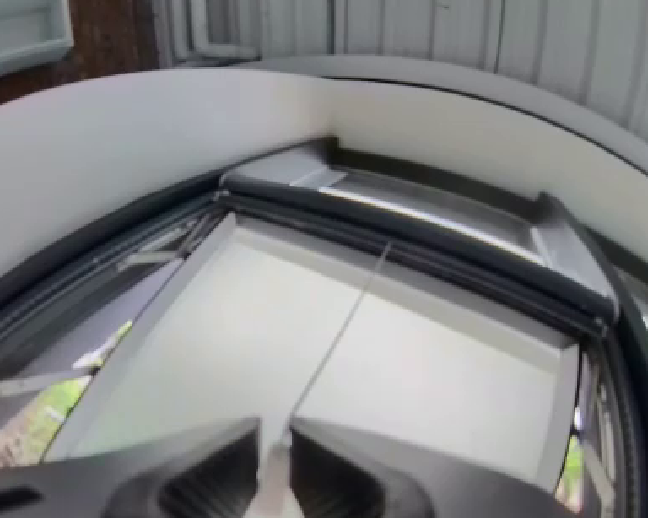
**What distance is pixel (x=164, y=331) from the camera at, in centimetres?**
45.2 centimetres.

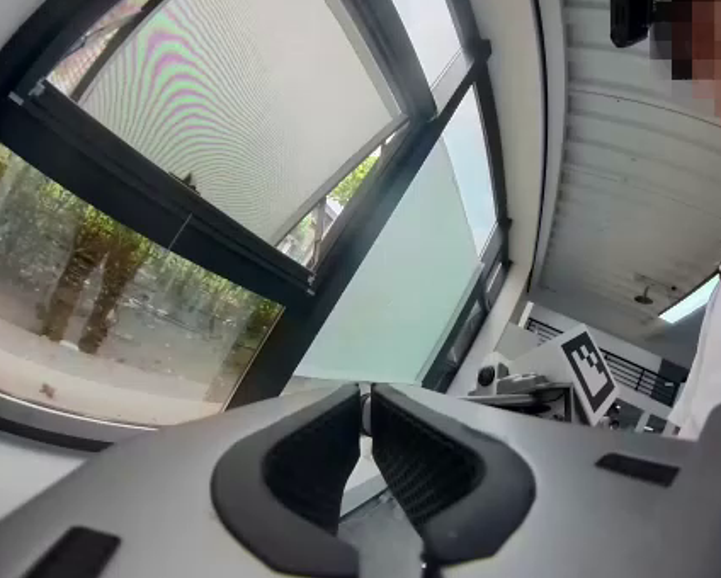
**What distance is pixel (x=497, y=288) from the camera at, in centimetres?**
293.9 centimetres.

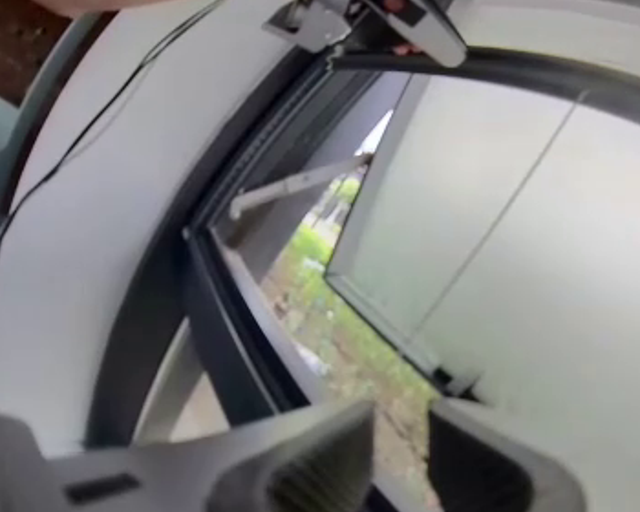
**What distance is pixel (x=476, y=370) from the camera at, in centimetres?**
38.1 centimetres.

